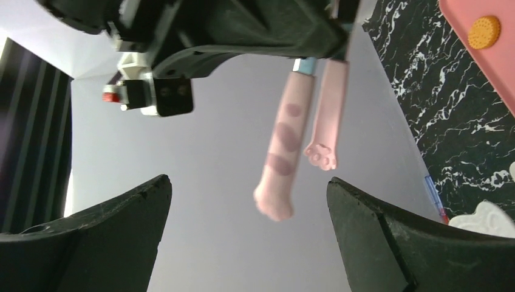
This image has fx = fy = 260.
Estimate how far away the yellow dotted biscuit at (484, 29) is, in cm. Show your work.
True size ≈ 4.7 cm
Endpoints: (484, 16), (484, 48)
Apparent size = 48 - 16 = 32 px
Distance = focal length * true size / apparent size = 260 * 4.7 / 32 = 38.2 cm
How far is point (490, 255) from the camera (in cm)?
4.8
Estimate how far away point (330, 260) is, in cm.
62.6
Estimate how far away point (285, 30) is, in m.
0.13
